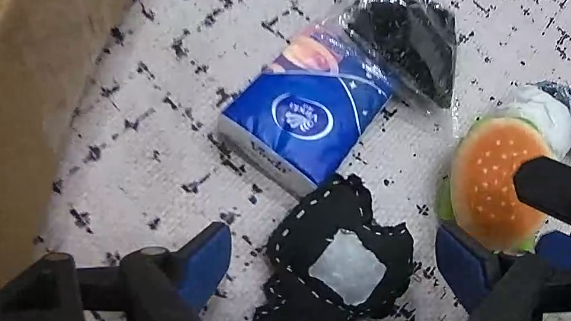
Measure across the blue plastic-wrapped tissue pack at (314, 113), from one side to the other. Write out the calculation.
Actual span ~ 4.9 cm
Edge pixels: (266, 66), (350, 148)
Span in the image = sqrt((350 - 266)**2 + (148 - 66)**2) = 117 px
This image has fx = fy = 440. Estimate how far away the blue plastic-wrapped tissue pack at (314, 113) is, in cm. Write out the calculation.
Depth = focal length * actual span / span in the image = 440 * 4.9 / 117 = 18.4 cm
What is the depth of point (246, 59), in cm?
20.4
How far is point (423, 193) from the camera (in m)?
0.195
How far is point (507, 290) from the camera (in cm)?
8.0
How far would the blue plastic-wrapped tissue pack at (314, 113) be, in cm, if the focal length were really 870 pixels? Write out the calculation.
Depth = focal length * actual span / span in the image = 870 * 4.9 / 117 = 36.4 cm
